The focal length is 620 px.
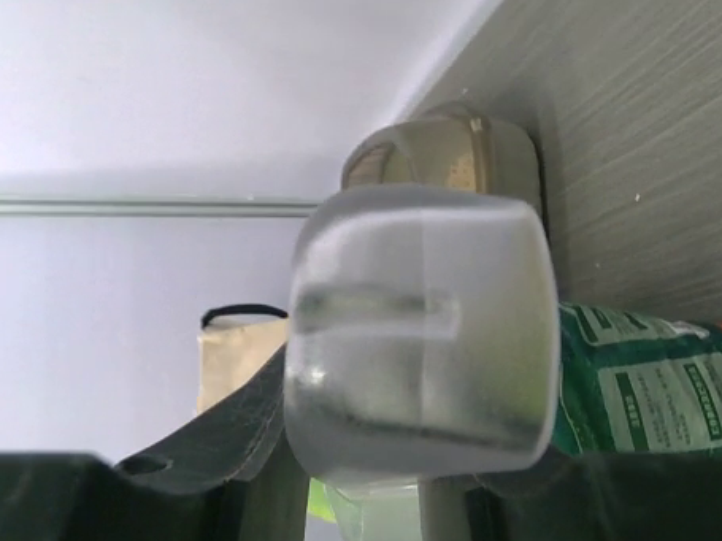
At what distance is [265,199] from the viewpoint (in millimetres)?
1149

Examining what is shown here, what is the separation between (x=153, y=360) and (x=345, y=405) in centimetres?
104.5

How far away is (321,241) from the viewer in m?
0.08

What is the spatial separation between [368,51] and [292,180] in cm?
39.9

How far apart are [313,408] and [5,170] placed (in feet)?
3.33

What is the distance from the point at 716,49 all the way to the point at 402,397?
36.7cm

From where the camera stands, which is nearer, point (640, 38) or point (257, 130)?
point (640, 38)

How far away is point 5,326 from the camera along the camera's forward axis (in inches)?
39.14

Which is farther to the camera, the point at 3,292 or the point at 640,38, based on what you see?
the point at 3,292

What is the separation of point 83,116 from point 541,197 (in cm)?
59.5

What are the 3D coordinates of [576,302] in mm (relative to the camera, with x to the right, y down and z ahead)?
(166, 24, 474)

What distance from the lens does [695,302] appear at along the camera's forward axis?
0.36 meters

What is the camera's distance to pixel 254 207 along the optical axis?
114.6cm

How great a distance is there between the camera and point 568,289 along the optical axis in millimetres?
482

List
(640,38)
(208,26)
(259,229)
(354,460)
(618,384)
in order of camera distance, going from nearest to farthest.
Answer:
(354,460)
(618,384)
(640,38)
(208,26)
(259,229)

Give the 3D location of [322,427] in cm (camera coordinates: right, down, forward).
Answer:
(-0.5, 1.9, 7.6)

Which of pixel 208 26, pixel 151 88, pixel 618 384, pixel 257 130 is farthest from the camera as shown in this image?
pixel 257 130

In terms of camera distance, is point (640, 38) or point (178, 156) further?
point (178, 156)

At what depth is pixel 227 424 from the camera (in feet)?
0.29

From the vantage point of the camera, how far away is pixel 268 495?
7.8 centimetres

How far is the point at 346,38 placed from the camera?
680 mm

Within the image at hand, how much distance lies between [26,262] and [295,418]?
108.6 centimetres

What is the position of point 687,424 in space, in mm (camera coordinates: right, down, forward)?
(158, 74, 294)
